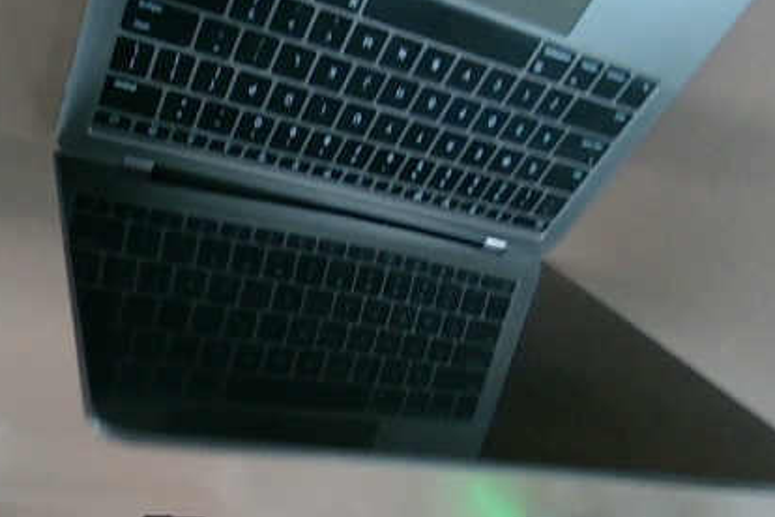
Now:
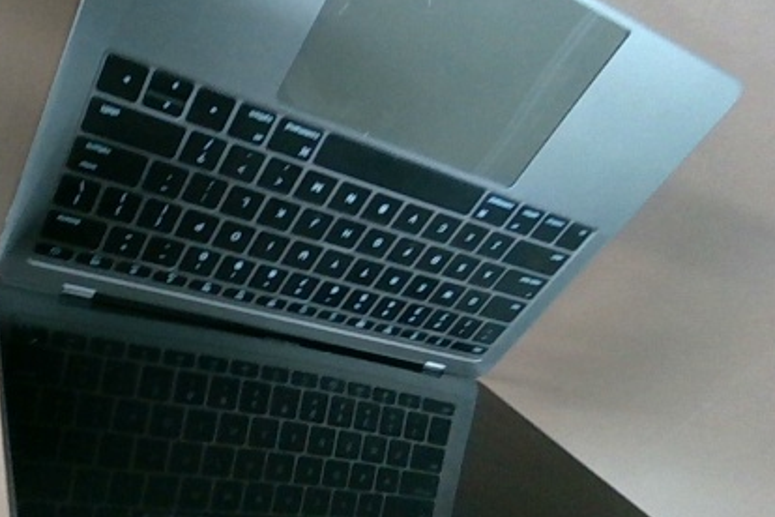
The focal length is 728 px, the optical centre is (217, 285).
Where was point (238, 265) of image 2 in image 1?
[292, 131]
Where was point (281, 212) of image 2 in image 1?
[333, 71]
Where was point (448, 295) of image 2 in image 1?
[506, 161]
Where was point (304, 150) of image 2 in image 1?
[352, 1]
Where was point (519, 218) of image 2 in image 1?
[577, 72]
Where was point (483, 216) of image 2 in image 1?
[540, 70]
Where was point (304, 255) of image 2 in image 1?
[357, 119]
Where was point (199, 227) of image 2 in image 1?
[252, 90]
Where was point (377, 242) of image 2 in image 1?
[431, 103]
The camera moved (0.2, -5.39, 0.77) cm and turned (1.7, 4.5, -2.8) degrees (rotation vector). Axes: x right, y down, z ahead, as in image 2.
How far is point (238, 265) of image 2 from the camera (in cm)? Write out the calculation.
Same point in image 1: (292, 131)
Lens distortion: small
With the camera's turn undone = (292, 131) rotated by (-1.7, -4.5, 2.8) degrees = (241, 157)
Disparity in y = 157 - 265 = -108 px
Pixels from centre = 157 - 285 = -128 px
Depth = (focal length * move down - pixels from centre * move ahead) / disparity = (728 * (-5.39) - (-128) * 0.77) / (-108) = (-3923.92 - (-98.56)) / (-108) = -3825.36 / (-108) = 35.4 cm
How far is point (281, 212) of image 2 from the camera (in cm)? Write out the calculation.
Same point in image 1: (333, 71)
Lens distortion: small
With the camera's turn undone = (333, 71) rotated by (-1.7, -4.5, 2.8) degrees = (284, 101)
Disparity in y = 101 - 212 = -111 px
Pixels from centre = 101 - 285 = -184 px
Depth = (focal length * move down - pixels from centre * move ahead) / disparity = (728 * (-5.39) - (-184) * 0.77) / (-111) = (-3923.92 - (-141.68)) / (-111) = -3782.24 / (-111) = 34.1 cm
